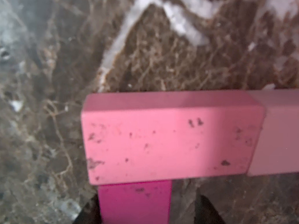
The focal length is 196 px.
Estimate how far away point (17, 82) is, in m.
0.068
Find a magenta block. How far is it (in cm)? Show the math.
Position in the image: (134, 219)
Endpoints: (102, 221), (168, 221)
Size in the image = 168 - 102 = 66 px
True size ≈ 2.8 cm
Depth = focal length · true size / size in the image = 196 · 2.8 / 66 = 8.3 cm
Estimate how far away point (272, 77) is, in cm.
7.9
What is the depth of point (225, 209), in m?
0.110
